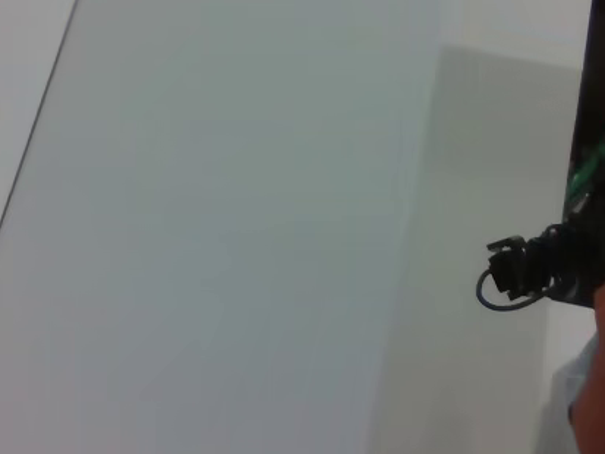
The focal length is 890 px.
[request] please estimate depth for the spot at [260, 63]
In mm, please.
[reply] 924 mm from the camera.
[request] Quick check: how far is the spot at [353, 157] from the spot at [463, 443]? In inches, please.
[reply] Roughly 40.2 in.
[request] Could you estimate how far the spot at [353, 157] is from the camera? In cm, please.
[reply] 90.7 cm or so.
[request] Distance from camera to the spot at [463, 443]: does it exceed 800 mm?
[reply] yes
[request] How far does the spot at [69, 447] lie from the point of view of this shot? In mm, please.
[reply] The depth is 802 mm.
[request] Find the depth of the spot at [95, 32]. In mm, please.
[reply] Depth: 907 mm.
